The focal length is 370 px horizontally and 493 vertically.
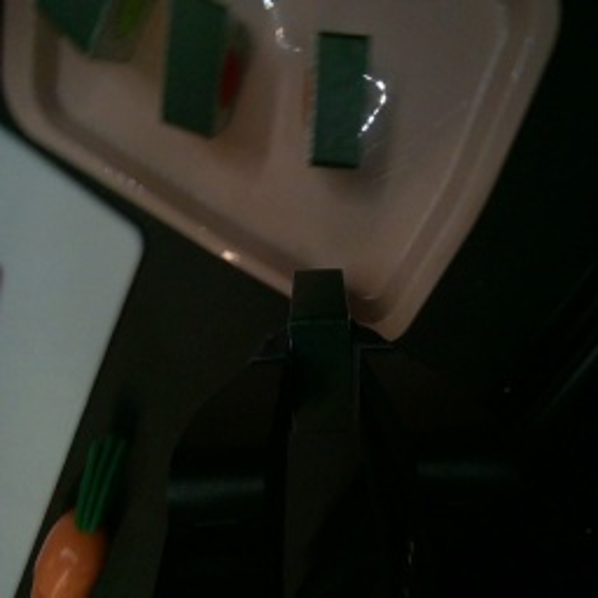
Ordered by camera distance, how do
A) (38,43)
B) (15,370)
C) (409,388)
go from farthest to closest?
(15,370) → (38,43) → (409,388)

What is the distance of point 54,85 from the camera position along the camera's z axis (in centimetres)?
17.2

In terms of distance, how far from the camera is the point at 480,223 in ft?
0.642

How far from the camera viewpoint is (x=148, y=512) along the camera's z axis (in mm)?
252

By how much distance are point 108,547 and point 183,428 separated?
0.093 metres

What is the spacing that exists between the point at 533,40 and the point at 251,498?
196 millimetres

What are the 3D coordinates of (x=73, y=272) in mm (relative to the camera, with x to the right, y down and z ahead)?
(-126, -11, 200)

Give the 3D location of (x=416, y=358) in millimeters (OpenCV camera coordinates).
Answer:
(70, 27, 220)

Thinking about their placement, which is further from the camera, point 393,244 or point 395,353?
point 393,244

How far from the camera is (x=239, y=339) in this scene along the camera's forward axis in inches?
8.41

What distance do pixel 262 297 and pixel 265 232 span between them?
0.029 meters

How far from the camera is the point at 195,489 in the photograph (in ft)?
0.229

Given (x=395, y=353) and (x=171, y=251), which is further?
(x=171, y=251)

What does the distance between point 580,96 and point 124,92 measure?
0.222 meters

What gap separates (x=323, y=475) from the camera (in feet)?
0.801

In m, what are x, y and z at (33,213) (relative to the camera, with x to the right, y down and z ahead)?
(-0.141, -0.034, 0.190)

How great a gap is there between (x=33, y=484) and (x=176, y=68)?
229 millimetres

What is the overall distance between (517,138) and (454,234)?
0.046m

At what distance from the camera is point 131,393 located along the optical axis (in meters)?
0.223

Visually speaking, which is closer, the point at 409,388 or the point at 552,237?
the point at 409,388

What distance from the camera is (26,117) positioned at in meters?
0.175

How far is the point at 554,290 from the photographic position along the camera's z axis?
208mm

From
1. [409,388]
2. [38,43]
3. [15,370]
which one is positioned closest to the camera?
[409,388]
